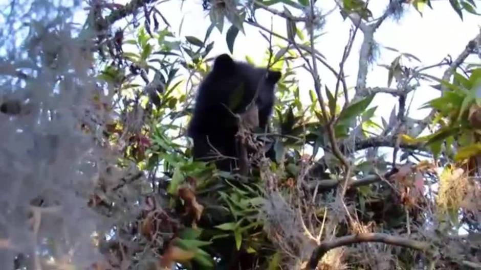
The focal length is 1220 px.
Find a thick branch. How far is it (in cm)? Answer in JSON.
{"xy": [351, 182], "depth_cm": 401.7}
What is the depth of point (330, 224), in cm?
370.7
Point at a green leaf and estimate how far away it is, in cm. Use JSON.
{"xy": [355, 108], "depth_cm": 411.5}
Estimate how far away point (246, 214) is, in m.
4.054
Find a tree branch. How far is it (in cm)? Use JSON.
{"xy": [364, 239], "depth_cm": 351.3}
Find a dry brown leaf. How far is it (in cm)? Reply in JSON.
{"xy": [191, 202], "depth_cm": 401.6}
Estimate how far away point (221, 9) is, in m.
4.004
